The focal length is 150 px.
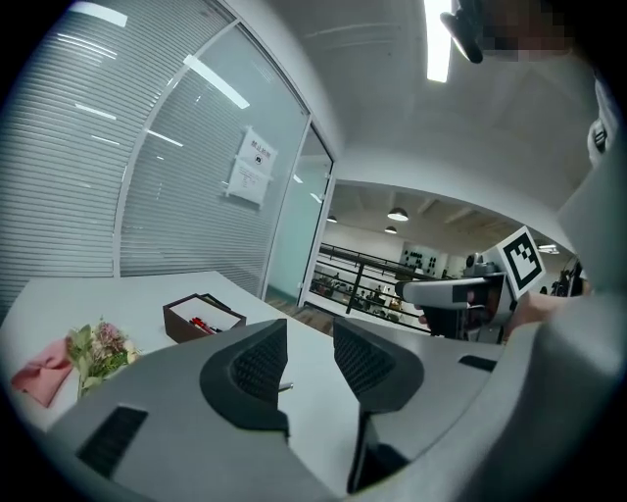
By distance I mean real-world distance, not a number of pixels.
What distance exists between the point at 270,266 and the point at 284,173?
870 millimetres

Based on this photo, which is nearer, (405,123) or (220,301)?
(220,301)

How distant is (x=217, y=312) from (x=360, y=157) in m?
2.656

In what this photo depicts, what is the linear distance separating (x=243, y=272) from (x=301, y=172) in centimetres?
124.4

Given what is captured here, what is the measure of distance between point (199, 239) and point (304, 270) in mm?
1640

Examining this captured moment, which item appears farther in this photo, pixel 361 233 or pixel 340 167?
pixel 361 233

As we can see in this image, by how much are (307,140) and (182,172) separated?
1387 millimetres

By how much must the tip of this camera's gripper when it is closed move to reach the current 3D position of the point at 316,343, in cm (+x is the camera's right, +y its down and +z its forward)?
(1.0, 28.3, 35.9)

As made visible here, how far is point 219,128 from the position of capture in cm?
62.1

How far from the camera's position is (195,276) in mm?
673

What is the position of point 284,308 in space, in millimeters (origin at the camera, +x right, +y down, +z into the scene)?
(-408, 897, 2103)

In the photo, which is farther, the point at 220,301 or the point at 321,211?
the point at 321,211

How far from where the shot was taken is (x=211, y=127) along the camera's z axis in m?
0.575

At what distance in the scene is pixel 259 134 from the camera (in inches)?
33.99

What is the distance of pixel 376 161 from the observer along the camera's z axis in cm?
202.7

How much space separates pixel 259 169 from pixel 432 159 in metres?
2.455

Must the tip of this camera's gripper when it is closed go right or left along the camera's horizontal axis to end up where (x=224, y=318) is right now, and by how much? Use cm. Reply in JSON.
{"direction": "left", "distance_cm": 25.8}

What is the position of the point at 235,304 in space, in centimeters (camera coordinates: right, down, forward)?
(-32.7, 24.0, 57.1)

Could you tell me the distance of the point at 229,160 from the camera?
0.754 meters

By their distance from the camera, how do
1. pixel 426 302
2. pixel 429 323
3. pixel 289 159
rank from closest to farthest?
pixel 426 302, pixel 429 323, pixel 289 159

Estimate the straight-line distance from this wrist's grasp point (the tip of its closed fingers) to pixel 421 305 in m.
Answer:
0.122

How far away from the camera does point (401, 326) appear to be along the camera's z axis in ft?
6.439

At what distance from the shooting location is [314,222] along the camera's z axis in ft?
7.161

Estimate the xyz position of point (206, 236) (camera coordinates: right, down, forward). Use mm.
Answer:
(-626, -70, 767)

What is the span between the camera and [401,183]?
1886 mm

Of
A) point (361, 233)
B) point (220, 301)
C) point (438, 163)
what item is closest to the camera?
point (220, 301)

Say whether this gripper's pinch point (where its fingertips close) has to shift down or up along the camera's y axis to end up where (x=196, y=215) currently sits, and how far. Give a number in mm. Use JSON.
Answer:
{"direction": "up", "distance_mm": 237}
